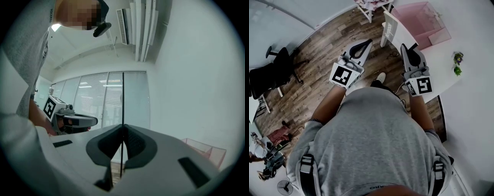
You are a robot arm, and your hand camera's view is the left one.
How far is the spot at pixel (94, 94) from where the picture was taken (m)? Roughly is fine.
It's 1.4 m away.

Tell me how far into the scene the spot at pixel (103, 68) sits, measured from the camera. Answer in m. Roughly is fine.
Around 1.6 m.

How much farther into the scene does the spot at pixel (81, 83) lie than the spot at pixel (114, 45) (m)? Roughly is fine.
My estimate is 0.2 m.

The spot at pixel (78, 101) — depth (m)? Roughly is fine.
It's roughly 1.4 m from the lens.

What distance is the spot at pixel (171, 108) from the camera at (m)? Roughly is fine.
Looks like 0.8 m.

